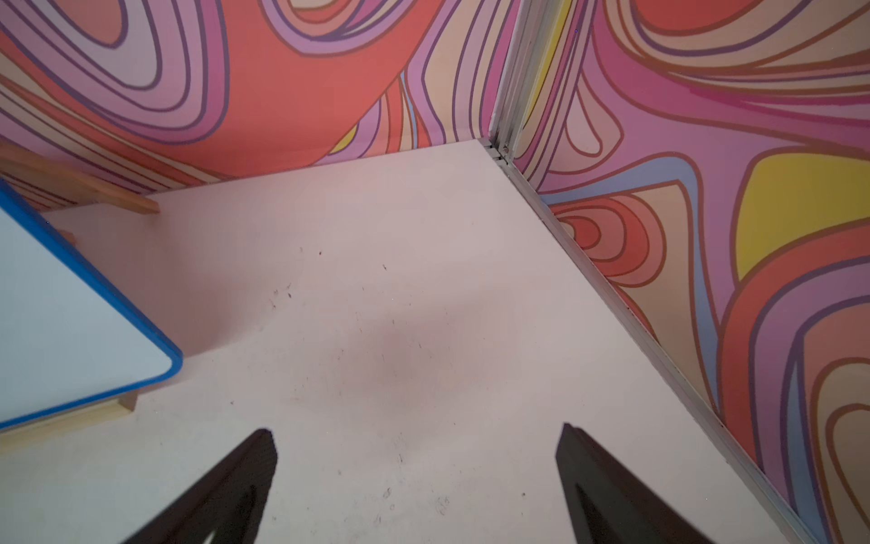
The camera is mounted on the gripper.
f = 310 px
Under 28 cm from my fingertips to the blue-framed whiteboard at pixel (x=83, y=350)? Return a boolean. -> True
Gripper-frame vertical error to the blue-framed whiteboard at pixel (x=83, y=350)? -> 2.7 cm down
